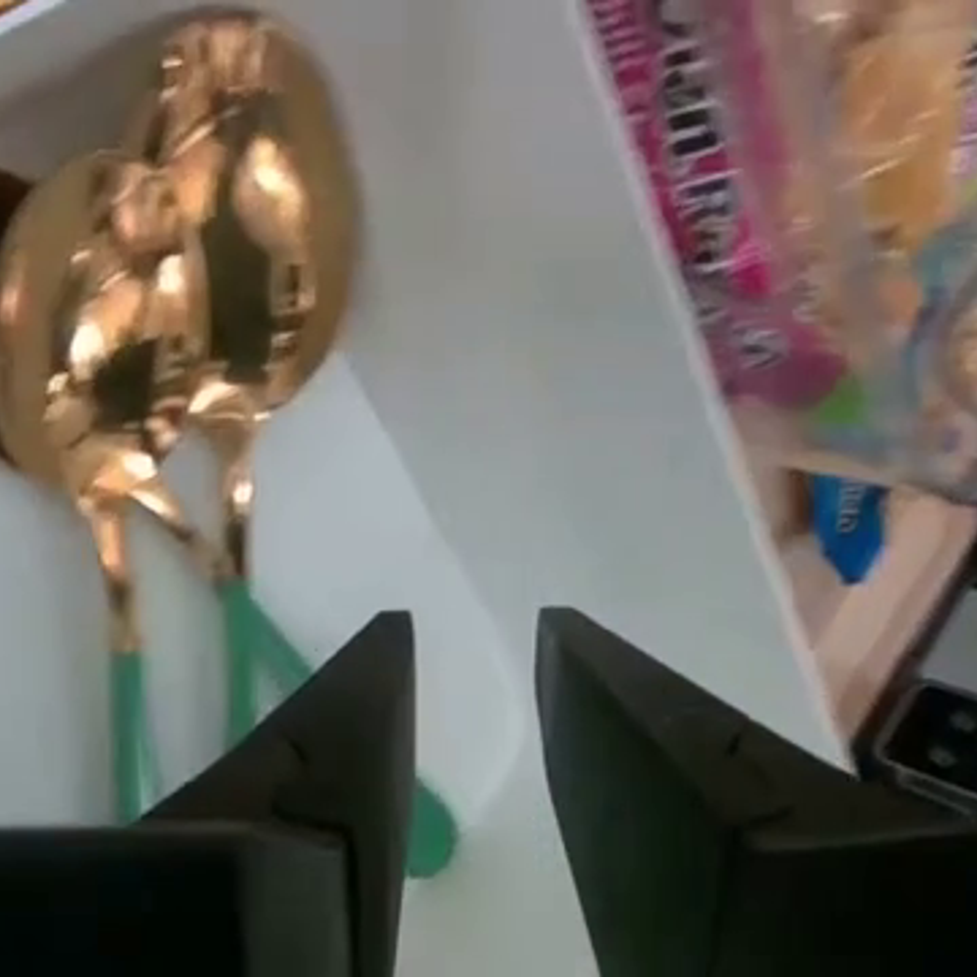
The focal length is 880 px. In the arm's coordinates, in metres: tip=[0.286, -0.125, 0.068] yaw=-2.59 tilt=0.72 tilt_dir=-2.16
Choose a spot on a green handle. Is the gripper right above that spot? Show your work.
Green handle: pixel (259, 641)
Going straight down, the gripper lands at: (205, 573)
Gap right in the image ≈ 0.013 m
Gap up in the image ≈ -0.016 m
Image right, in the arm's axes = (cos(yaw), sin(yaw)) = (cos(-2.59), sin(-2.59)) = (-0.852, -0.524)
Image up, in the arm's axes = (-sin(yaw), cos(yaw)) = (0.524, -0.852)
Move = gap right × image right + gap up × image up = 0.013 × (-0.852, -0.524) + (-0.016) × (0.524, -0.852) = (-0.019, 0.007) m
Target = tip + move = (0.286, -0.125) + (-0.019, 0.007) = (0.267, -0.118) m
Length of the move = √((-0.019)² + 0.007²) = 0.02025 m
Lined up (within 0.02 m)? 0.02025 ≥ 0.02, so no
